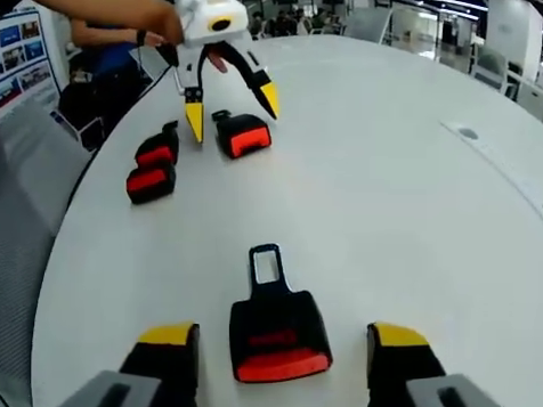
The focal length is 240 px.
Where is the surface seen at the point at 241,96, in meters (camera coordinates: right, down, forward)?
(-0.059, -0.209, 0.434)

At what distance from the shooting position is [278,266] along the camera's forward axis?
5.59 inches

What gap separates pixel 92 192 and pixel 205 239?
226 millimetres

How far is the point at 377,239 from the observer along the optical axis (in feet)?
0.56

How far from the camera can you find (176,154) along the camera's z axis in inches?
10.97

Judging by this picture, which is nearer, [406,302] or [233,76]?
[406,302]

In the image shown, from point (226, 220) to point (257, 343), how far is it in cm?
11.9

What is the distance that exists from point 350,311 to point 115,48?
1266mm

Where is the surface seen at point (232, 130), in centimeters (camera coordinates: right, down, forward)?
(-4.3, -8.1, 25.5)

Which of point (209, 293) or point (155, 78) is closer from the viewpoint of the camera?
point (209, 293)

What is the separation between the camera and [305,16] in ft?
14.11

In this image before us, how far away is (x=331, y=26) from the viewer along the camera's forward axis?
435.7 cm

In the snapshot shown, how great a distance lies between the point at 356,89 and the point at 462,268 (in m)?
0.39

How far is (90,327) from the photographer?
0.14 metres

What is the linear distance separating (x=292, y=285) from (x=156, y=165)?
0.18 metres

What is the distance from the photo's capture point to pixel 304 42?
40.76 inches

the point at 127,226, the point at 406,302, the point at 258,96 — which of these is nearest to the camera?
the point at 406,302

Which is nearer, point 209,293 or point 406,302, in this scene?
point 406,302

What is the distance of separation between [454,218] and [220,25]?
0.31 metres

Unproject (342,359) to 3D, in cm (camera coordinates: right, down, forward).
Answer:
(4.1, 8.9, 11.3)

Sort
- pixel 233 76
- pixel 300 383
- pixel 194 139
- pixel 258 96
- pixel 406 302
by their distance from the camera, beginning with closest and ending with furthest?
pixel 300 383 → pixel 406 302 → pixel 258 96 → pixel 194 139 → pixel 233 76

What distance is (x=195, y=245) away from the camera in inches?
7.34

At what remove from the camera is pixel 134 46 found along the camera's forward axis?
2.692 feet
